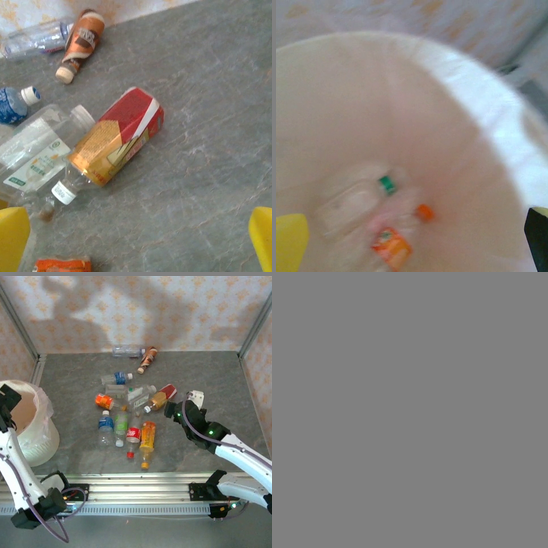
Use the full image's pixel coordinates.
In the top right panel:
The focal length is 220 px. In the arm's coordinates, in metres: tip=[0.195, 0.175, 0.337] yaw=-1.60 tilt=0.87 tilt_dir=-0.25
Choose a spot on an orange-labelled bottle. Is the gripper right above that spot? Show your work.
Orange-labelled bottle: at (391, 247)
Spot straight below the gripper: (373, 225)
Gap right in the picture ≈ 0.029 m
Gap up in the picture ≈ -0.030 m
Picture right, in the arm's axes = (cos(yaw), sin(yaw)) = (cos(-1.60), sin(-1.60)) = (-0.029, -1.000)
Picture up, in the arm's axes = (-sin(yaw), cos(yaw)) = (1.000, -0.029)
Move = gap right × picture right + gap up × picture up = 0.029 × (-0.029, -1.000) + (-0.030) × (1.000, -0.029) = (-0.031, -0.028) m
New position = tip + move = (0.195, 0.175) + (-0.031, -0.028) = (0.164, 0.147) m
Length of the move = √((-0.031)² + (-0.028)²) = 0.042 m
Lined up (within 0.02 m)? 0.042 ≥ 0.02, so no
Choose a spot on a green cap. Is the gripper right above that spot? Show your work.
Green cap: at (387, 185)
Spot straight below the gripper: (373, 225)
Gap right in the picture ≈ 0.021 m
Gap up in the picture ≈ 0.068 m
Picture right, in the arm's axes = (cos(yaw), sin(yaw)) = (cos(-1.60), sin(-1.60)) = (-0.029, -1.000)
Picture up, in the arm's axes = (-sin(yaw), cos(yaw)) = (1.000, -0.029)
Move = gap right × picture right + gap up × picture up = 0.021 × (-0.029, -1.000) + 0.068 × (1.000, -0.029) = (0.067, -0.023) m
New position = tip + move = (0.195, 0.175) + (0.067, -0.023) = (0.262, 0.152) m
Length of the move = √(0.067² + (-0.023)²) = 0.071 m
Lined up (within 0.02 m)? 0.071 ≥ 0.02, so no
